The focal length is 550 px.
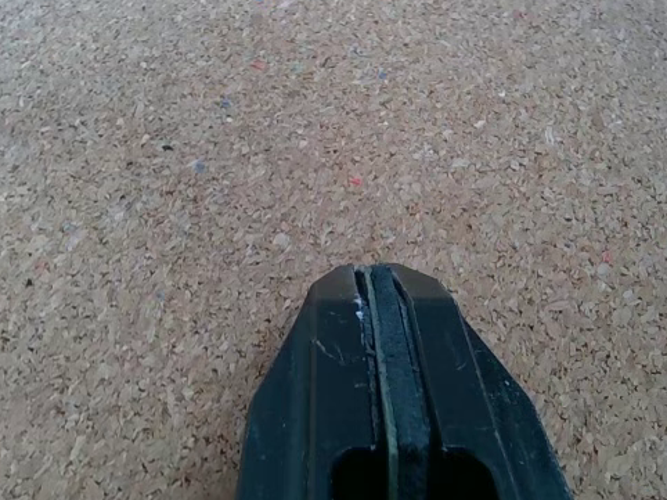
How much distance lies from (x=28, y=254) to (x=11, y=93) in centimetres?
4.8

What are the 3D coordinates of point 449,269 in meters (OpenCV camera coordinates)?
(0.023, 0.004, 0.110)

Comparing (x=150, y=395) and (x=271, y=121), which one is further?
(x=271, y=121)

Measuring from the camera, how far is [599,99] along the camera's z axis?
0.445ft

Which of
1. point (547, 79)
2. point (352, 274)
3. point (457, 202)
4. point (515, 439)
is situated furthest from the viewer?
point (547, 79)

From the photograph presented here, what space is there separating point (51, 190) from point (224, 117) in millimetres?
42

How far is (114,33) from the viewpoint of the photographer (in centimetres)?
14.2

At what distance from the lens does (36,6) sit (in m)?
0.146

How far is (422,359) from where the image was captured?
0.221 feet

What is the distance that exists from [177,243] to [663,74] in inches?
5.07

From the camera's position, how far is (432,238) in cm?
11.3

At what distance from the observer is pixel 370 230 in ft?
0.374

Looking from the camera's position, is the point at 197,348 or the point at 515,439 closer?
the point at 515,439

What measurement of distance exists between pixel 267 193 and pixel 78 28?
7.6 cm

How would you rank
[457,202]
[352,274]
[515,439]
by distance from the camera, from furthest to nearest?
1. [457,202]
2. [352,274]
3. [515,439]

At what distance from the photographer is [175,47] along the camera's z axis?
0.140 metres

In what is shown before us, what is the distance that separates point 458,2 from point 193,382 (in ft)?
0.408

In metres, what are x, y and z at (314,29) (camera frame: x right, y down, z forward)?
(-0.005, -0.059, 0.145)

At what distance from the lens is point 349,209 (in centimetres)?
11.6

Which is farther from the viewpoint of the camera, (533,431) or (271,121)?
(271,121)

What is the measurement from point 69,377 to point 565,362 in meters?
0.090

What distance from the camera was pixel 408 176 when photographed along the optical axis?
0.121 meters

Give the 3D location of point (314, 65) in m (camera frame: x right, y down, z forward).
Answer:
(-0.005, -0.047, 0.138)
